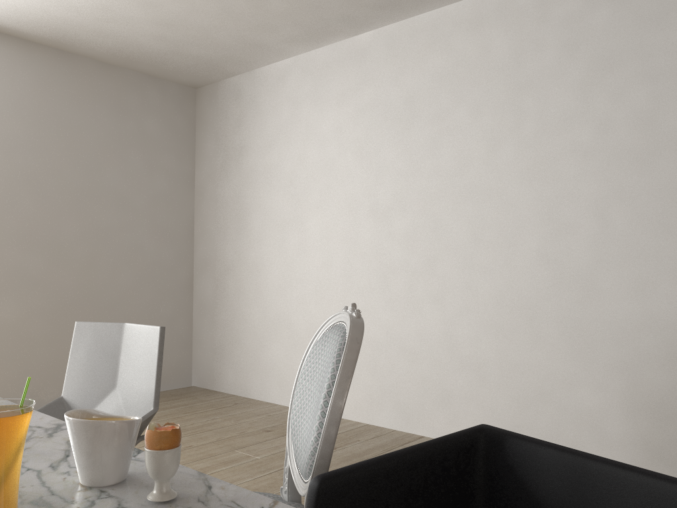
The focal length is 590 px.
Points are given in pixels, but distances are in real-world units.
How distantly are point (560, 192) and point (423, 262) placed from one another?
0.83 metres

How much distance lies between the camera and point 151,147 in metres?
4.41

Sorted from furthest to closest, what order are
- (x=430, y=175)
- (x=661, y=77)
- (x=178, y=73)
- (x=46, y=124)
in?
(x=178, y=73), (x=46, y=124), (x=430, y=175), (x=661, y=77)

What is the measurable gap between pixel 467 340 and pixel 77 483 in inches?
96.8

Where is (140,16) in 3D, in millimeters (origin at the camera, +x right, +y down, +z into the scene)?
(-1147, -1373, 3396)

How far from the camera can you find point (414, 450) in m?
1.08

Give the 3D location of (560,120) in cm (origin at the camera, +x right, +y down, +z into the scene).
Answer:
(106, -64, 280)

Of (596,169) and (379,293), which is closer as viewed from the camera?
(596,169)

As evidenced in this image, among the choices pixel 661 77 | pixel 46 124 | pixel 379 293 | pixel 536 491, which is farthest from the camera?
pixel 46 124

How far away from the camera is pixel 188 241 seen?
4.64 meters

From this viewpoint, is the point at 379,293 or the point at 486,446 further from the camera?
the point at 379,293

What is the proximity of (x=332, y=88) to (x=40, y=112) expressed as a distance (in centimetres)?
190

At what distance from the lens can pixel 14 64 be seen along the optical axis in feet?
12.1

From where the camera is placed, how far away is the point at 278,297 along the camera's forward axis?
159 inches

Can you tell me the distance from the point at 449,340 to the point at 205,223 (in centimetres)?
229

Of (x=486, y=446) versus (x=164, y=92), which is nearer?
(x=486, y=446)

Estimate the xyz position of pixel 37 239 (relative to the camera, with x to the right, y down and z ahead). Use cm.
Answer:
(-194, -10, 377)

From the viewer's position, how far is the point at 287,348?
3957 millimetres

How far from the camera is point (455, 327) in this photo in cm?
314

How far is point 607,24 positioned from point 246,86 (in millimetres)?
2518

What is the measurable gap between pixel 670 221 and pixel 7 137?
12.1 ft

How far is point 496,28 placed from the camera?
3031 mm

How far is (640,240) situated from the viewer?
2557 mm
